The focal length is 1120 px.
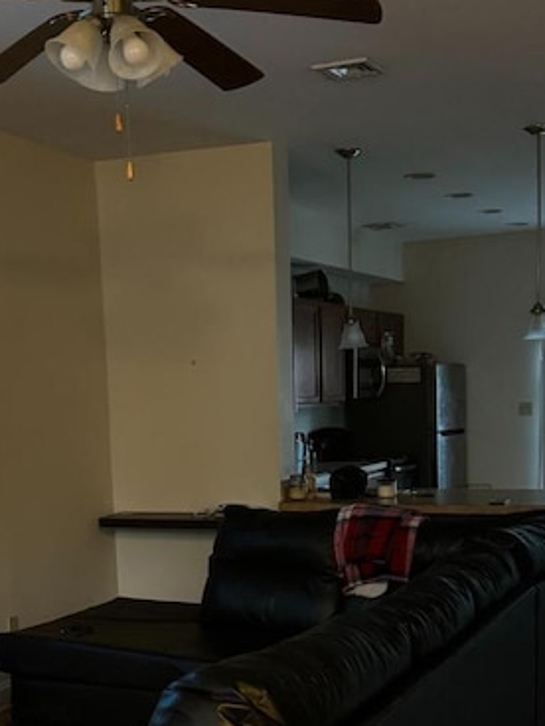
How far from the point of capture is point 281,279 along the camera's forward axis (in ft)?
18.8

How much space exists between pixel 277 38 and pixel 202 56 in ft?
4.02

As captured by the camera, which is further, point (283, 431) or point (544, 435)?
point (544, 435)

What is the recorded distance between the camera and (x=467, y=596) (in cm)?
284

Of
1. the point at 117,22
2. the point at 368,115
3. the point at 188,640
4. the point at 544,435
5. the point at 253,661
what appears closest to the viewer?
the point at 253,661

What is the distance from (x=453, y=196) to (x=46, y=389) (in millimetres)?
3203

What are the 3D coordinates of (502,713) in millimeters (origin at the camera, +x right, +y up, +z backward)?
(633, -959, -2996)

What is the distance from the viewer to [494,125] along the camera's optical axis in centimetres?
548

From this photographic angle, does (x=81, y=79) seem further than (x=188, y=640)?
No

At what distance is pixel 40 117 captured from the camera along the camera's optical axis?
16.5 feet

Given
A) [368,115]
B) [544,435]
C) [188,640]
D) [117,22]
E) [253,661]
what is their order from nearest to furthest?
[253,661], [117,22], [188,640], [368,115], [544,435]

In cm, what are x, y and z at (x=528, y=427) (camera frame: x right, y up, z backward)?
(211, -55, -938)

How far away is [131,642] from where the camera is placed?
4.04m

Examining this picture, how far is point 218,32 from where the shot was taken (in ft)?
12.9

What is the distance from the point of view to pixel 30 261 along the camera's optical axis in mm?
5428

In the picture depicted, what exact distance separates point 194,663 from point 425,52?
234 cm

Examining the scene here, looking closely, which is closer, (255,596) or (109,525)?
(255,596)

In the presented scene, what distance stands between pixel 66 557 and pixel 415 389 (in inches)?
150

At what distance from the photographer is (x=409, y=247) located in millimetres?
9852

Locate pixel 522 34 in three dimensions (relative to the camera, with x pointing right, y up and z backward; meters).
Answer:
(0.86, 1.11, -4.11)

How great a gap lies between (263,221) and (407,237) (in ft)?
13.4

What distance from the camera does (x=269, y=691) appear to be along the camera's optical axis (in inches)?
72.0

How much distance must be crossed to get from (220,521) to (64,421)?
0.93m
